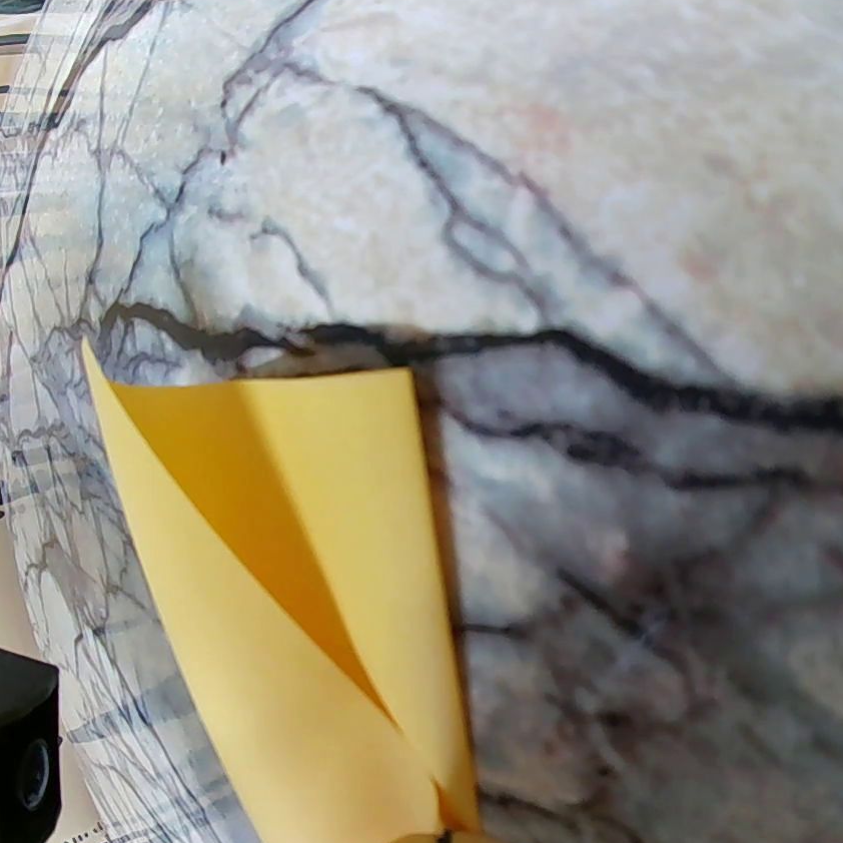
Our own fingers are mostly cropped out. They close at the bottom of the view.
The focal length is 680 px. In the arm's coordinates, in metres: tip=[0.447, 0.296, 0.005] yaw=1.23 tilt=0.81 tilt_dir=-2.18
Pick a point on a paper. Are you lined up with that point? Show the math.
Paper: pixel (276, 503)
Where the gripper would land if it went straight down: (465, 809)
Offset right in the picture: about -0.031 m
Offset up in the picture: about 0.042 m
Picture right, in the arm's axes = (cos(yaw), sin(yaw)) = (cos(1.23), sin(1.23)) = (0.334, 0.942)
Picture up, in the arm's axes = (-sin(yaw), cos(yaw)) = (-0.942, 0.334)
Move = offset right * picture right + offset up * picture up = -0.031 * (0.334, 0.942) + 0.042 * (-0.942, 0.334) = (-0.050, -0.015) m
Goal = tip + move = (0.447, 0.296) + (-0.050, -0.015) = (0.397, 0.281) m
Length of the move = sqrt((-0.050)^2 + (-0.015)^2) = 0.052 m
Lined up (within 0.02 m)? 0.052 >= 0.02, so no
